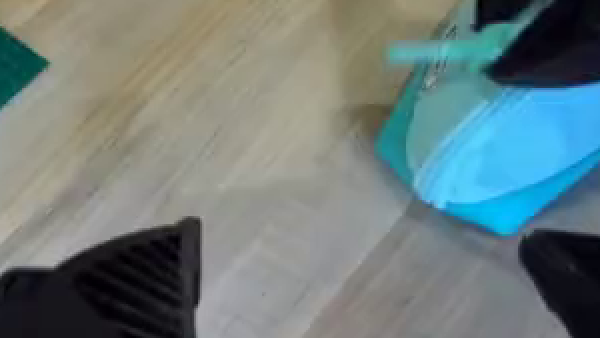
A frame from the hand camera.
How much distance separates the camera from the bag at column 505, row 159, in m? 0.318 m.
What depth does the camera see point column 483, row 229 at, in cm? The depth is 35.4 cm.
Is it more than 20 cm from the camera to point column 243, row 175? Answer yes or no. yes
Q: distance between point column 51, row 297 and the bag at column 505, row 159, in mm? That's roughly 233 mm.
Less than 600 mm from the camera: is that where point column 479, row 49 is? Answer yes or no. yes
